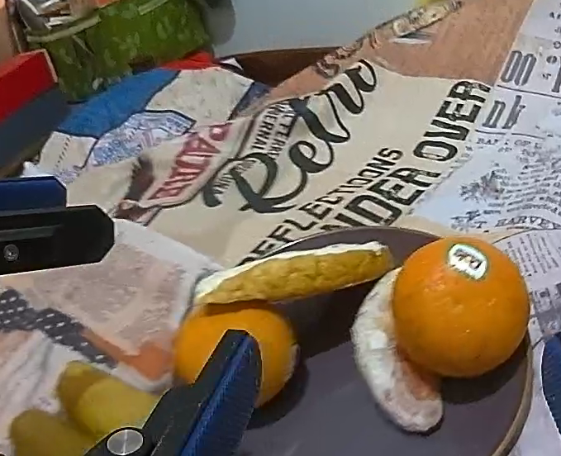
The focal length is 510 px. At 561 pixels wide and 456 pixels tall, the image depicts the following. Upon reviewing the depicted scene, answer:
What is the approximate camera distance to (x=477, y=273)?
0.211 meters

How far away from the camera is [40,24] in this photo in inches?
62.38

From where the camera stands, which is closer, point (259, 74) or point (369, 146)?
point (369, 146)

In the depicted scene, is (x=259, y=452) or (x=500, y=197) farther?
(x=500, y=197)

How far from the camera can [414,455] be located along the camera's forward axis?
0.704 feet

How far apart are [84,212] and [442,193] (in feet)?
0.971

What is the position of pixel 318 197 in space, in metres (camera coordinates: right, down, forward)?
(0.030, -0.025, 0.412)

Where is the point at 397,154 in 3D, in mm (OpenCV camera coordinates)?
(107, -68, 461)

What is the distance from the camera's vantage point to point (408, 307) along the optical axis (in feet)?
0.739

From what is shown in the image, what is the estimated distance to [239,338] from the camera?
11.4 cm

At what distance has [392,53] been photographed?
0.570 meters

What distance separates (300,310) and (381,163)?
0.657ft

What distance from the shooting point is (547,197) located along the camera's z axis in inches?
12.86

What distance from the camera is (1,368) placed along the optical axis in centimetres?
32.5

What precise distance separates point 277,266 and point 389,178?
0.660 ft

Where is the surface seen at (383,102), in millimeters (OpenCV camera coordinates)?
(107, -133, 523)

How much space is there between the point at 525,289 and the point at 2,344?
375 mm

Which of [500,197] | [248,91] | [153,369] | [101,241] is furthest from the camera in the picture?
[248,91]

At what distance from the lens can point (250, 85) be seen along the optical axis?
104.3cm

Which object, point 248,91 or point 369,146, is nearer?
point 369,146

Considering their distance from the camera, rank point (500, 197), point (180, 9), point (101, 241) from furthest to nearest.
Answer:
point (180, 9)
point (500, 197)
point (101, 241)

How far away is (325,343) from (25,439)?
18.4cm

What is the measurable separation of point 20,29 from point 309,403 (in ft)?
6.416
